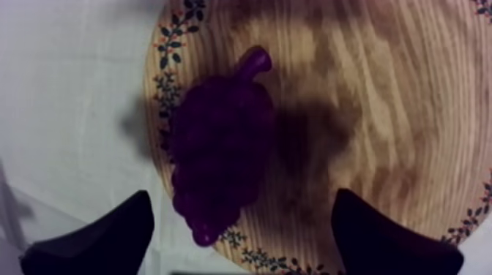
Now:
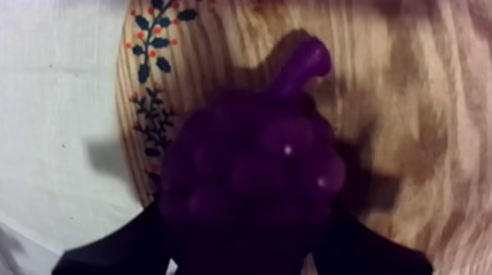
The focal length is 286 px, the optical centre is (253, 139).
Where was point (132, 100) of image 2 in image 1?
[154, 79]
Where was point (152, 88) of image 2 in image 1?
[168, 72]
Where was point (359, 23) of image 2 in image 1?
[294, 34]
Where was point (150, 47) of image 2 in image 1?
[169, 47]
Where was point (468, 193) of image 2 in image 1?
[388, 152]
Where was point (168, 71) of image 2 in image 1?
[179, 62]
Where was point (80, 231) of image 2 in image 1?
[96, 188]
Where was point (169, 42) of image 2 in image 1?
[181, 45]
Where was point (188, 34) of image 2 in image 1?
[193, 40]
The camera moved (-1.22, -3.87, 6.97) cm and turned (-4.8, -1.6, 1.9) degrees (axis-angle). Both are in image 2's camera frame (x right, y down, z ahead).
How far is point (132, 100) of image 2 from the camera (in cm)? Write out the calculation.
Match in image 1: (154, 79)
Lens distortion: too large to triangulate
Depth ≈ 12.0 cm
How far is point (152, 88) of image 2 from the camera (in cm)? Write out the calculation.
Match in image 1: (168, 72)
Lens distortion: too large to triangulate
Depth ≈ 11.8 cm
